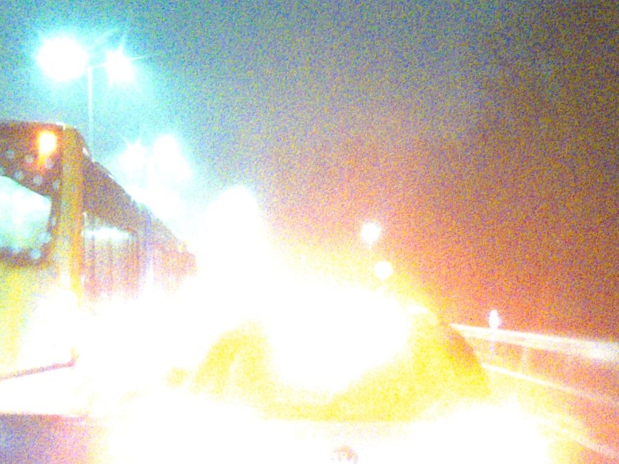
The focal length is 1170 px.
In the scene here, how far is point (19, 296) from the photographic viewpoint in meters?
10.7

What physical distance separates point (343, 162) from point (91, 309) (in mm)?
6421

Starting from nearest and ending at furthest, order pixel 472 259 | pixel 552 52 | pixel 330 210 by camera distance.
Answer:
pixel 330 210 < pixel 552 52 < pixel 472 259

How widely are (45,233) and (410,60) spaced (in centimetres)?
655

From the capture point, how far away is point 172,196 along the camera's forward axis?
8.69 metres

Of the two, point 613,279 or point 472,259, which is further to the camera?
point 472,259

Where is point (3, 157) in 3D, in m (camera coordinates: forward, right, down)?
(10.79, -2.82, -0.66)

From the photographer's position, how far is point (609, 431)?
14.0 m

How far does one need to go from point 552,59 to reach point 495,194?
2869cm

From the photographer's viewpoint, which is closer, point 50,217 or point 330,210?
point 330,210

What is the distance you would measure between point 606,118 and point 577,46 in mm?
2544

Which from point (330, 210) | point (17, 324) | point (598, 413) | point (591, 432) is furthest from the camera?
point (598, 413)

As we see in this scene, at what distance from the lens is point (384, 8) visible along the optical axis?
15.7 ft

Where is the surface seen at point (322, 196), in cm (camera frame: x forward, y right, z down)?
(481, 5, -14)

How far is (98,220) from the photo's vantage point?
11977 millimetres

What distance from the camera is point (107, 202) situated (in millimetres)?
10896

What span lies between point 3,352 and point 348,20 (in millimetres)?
6768

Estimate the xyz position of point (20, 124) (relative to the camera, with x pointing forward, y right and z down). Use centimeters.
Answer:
(1082, -267, -94)

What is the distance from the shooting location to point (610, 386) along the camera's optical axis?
2052 cm

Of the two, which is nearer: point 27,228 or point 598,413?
point 27,228

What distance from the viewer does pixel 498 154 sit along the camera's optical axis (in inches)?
1952

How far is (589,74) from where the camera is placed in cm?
2675

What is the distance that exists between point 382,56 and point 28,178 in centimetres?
656
